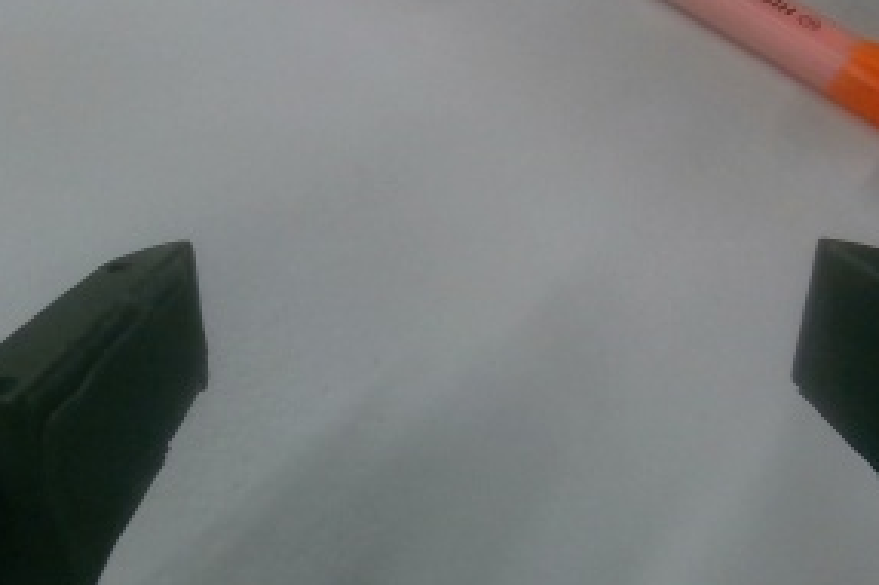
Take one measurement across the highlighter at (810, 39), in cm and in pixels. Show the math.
Physical size: about 2.1 cm
Edge pixels: (790, 74), (823, 19)
Size in the image = sqrt((823 - 790)^2 + (74 - 19)^2) = 64 px
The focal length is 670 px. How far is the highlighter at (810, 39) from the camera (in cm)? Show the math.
Depth = focal length * physical size / size in the image = 670 * 2.1 / 64 = 22.0 cm
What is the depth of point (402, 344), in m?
0.15
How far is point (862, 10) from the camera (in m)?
0.25
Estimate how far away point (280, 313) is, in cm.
15.2
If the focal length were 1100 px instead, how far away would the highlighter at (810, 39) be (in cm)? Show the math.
Depth = focal length * physical size / size in the image = 1100 * 2.1 / 64 = 36.1 cm
